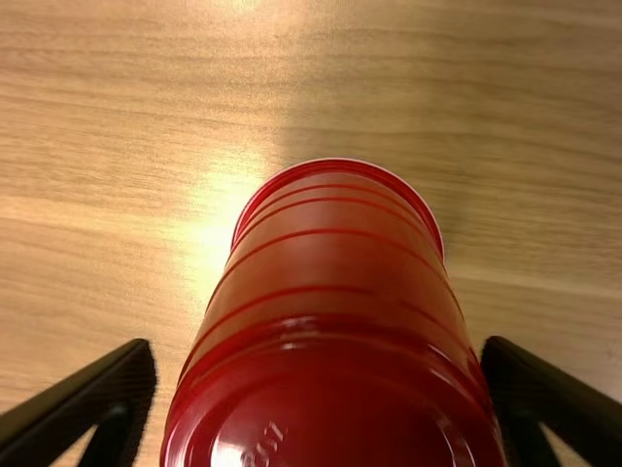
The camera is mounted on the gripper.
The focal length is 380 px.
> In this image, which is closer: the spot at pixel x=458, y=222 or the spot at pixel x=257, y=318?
the spot at pixel x=257, y=318
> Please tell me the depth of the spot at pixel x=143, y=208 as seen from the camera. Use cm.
17.1 cm
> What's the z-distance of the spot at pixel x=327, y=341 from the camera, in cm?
6.1 cm
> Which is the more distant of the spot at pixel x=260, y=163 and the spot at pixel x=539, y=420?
the spot at pixel x=260, y=163
